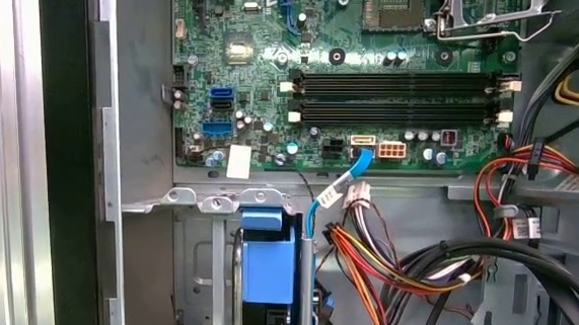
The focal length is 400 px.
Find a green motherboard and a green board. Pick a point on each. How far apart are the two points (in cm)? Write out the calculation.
Green motherboard: pixel (265, 43), depth ~ 29.6 cm
Green board: pixel (334, 25), depth ~ 29.0 cm
Difference in the image plane ~ 5.1 cm
Depth difference = 29.6 - 29.0 = 0.6 cm
Distance = sqrt(difference in the image plane**2 + depth difference**2) = sqrt(5.1**2 + 0.6**2) = 5.1 cm
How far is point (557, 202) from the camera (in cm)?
23.3
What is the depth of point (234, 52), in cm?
29.9
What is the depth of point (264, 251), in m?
0.169
